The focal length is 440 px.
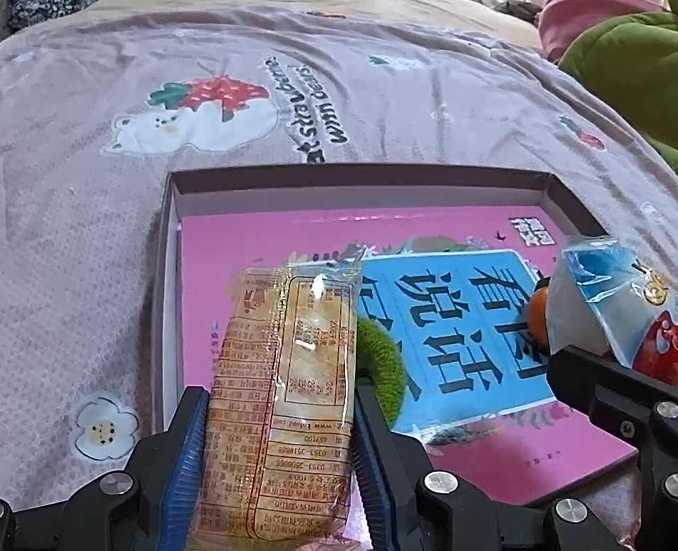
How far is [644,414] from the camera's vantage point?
9.3 cm

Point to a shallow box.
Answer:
[175,252]

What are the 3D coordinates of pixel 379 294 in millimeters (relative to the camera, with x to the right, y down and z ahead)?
(23, 11, 248)

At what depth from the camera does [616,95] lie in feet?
1.936

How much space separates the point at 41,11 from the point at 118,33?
1.532ft

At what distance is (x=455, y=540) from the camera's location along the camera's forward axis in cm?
6.2

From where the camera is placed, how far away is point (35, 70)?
16.24 inches

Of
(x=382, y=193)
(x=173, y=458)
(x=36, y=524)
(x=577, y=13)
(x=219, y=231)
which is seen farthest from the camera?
(x=577, y=13)

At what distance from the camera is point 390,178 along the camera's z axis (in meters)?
0.302

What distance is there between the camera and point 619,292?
117 mm

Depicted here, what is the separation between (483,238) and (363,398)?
0.219m

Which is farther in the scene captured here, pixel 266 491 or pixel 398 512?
pixel 266 491

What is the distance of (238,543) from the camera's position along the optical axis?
9.1 cm

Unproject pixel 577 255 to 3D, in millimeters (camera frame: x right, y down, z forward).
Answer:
(78, -7, 129)

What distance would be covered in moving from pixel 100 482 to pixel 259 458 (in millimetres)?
40

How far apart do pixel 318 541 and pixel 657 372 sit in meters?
0.109

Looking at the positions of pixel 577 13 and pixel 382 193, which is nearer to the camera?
pixel 382 193

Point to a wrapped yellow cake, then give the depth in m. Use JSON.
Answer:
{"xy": [282, 402], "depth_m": 0.109}

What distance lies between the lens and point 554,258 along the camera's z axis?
0.298 meters
